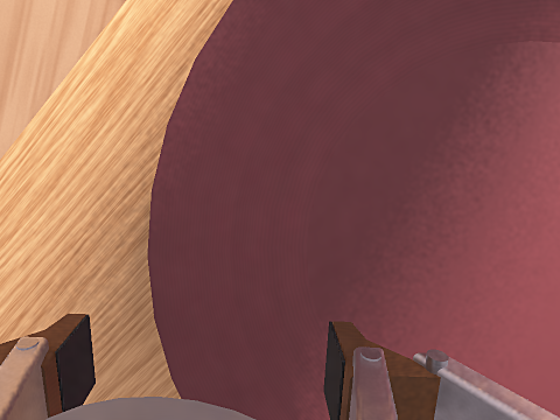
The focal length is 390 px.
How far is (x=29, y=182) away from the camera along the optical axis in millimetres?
141

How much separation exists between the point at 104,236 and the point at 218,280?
5.1 cm

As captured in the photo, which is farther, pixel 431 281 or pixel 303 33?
pixel 431 281

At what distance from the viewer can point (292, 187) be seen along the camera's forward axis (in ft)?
0.433

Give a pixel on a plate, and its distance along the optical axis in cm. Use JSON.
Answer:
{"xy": [396, 198], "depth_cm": 13.4}

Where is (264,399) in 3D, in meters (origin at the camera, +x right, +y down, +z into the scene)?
(-0.006, 0.065, 0.132)

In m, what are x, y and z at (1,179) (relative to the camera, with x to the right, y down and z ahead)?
(-0.108, -0.012, 0.141)

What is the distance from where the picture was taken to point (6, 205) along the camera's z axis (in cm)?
14.3

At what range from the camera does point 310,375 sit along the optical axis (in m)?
0.138

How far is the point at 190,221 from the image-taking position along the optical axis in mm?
121

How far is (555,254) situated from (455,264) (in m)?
0.032

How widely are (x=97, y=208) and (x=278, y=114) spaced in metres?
0.077

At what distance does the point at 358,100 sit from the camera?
129 millimetres

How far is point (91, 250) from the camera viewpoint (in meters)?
0.144

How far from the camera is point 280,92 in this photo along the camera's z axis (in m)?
0.122

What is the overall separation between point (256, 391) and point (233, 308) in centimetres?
3.0
